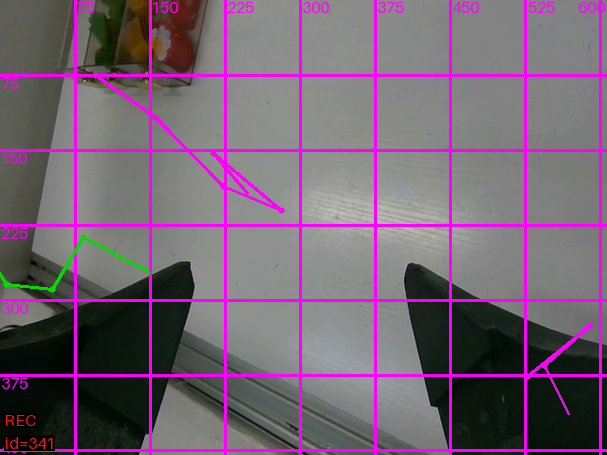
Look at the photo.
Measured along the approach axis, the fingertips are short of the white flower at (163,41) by 39.3 cm.
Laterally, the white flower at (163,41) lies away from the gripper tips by 18.4 cm to the left.
